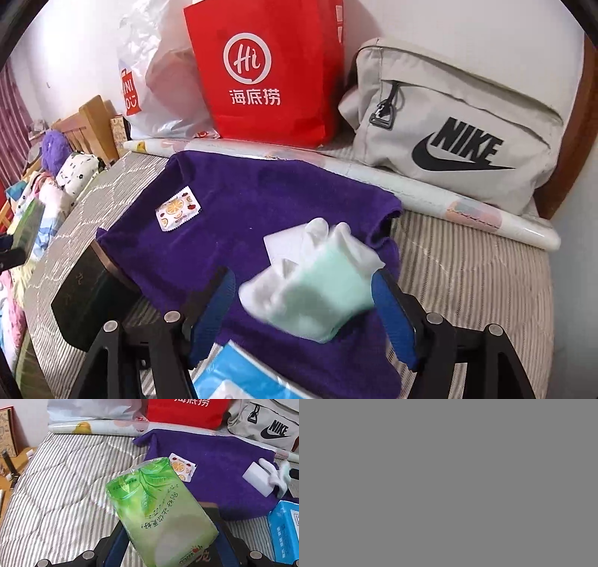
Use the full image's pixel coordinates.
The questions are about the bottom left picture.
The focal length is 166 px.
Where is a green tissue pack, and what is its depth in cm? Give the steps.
Pixel: (161, 517)
Opposite edges: (128, 535), (192, 495)
Size in pixels = √((192 − 128)² + (535 − 495)²) = 75 px
Physical size ≈ 5.0 cm
Distance = focal length × physical size / size in pixels = 166 × 5.0 / 75 = 11.1 cm
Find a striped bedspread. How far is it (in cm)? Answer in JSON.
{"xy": [53, 495], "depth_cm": 24.3}
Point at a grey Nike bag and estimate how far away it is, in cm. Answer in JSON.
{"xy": [266, 420], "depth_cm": 43.7}
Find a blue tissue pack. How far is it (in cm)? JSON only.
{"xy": [293, 533], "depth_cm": 22.8}
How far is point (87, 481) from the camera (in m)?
0.281
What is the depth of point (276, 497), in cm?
32.6
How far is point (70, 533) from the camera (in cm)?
21.0
